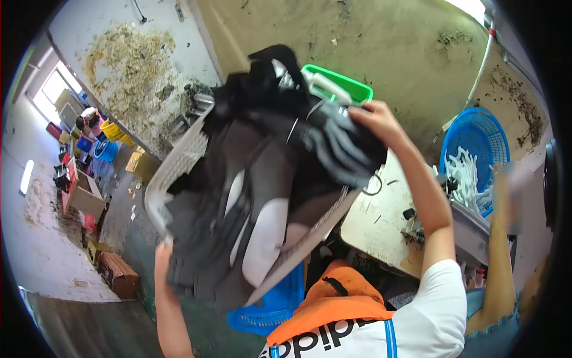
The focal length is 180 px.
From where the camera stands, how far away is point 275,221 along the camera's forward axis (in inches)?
12.38

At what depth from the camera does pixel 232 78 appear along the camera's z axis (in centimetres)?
34.8

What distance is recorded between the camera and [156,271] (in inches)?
11.09

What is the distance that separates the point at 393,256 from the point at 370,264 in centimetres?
66.3

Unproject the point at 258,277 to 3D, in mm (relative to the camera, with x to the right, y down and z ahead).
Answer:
(-36, 171, 306)

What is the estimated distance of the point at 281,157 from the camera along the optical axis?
1.056ft

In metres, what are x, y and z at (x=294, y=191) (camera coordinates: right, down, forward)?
(0.030, 0.013, 0.338)

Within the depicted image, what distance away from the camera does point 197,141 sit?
1.322ft

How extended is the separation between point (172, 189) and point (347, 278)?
1.973 feet

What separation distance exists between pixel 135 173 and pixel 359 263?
2620 mm

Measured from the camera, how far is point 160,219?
34.9cm

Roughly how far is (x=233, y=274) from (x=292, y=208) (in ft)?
0.550

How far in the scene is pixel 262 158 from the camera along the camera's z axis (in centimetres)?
31.5

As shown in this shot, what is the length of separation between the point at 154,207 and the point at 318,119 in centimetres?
41.2

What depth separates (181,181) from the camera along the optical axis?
1.380 feet

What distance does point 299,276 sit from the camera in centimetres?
89.2

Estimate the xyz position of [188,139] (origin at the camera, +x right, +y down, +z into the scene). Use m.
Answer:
(-0.203, -0.103, 0.370)

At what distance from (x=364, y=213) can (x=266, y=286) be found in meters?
0.523
